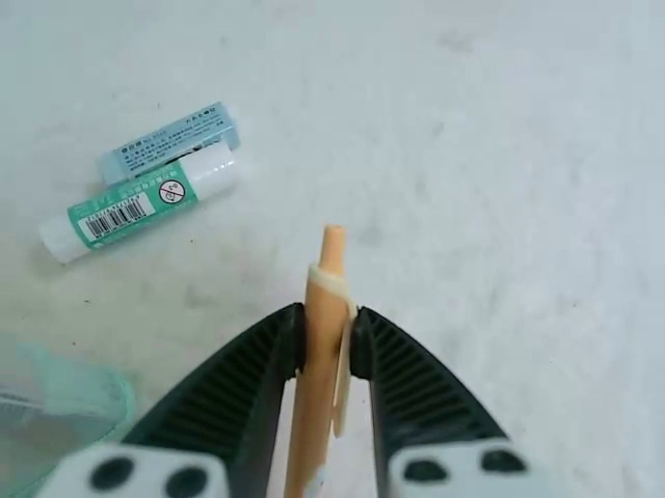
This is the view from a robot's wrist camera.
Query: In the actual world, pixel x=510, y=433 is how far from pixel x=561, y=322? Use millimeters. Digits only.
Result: 54
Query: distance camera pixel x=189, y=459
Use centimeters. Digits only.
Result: 7.5
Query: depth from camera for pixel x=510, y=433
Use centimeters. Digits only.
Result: 19.0
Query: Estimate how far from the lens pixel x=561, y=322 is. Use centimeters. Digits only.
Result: 20.8
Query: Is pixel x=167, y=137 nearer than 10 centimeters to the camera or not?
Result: No.
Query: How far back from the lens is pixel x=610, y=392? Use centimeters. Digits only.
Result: 19.7
